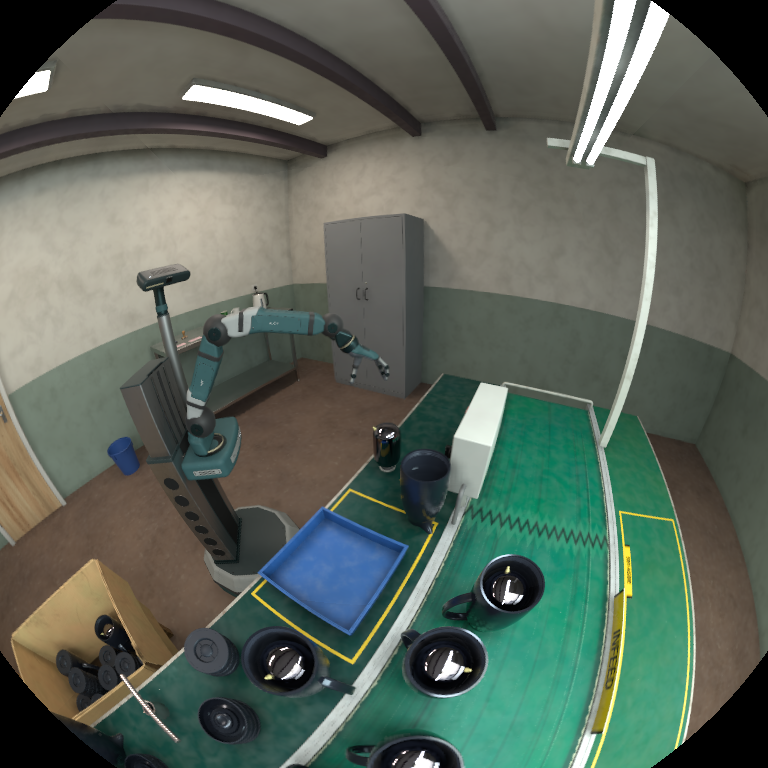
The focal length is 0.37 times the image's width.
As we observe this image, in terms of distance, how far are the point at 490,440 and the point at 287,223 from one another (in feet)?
12.28

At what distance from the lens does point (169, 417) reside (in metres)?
0.78

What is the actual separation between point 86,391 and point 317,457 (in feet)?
7.41

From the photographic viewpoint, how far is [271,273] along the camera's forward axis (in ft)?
10.55

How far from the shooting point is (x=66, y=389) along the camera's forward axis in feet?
4.26

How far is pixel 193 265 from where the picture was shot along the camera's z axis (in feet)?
7.41

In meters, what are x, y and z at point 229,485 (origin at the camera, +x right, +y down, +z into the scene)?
(-1.143, 0.751, 1.779)

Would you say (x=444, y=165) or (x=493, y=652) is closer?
(x=493, y=652)

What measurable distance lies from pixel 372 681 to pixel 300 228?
4.00 meters

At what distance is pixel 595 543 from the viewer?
59.9 cm

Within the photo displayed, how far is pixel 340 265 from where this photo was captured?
8.548 ft

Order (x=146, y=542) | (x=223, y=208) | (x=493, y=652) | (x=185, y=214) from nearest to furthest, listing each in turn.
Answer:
(x=493, y=652)
(x=146, y=542)
(x=185, y=214)
(x=223, y=208)

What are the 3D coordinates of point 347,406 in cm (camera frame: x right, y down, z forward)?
(-36.4, 22.5, 279.4)

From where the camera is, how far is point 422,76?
1.13 metres

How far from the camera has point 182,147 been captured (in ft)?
5.17

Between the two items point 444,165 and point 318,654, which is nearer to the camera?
point 318,654

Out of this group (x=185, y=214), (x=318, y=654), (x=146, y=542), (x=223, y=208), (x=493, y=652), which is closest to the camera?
(x=318, y=654)

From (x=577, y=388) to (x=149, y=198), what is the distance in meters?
4.56

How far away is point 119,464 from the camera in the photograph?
63.44 inches

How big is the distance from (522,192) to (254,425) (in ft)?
10.82

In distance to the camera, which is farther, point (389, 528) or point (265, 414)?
point (265, 414)

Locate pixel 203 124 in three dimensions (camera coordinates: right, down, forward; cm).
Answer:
(-146.8, -211.1, 124.1)

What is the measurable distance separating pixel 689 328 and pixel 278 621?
3466mm
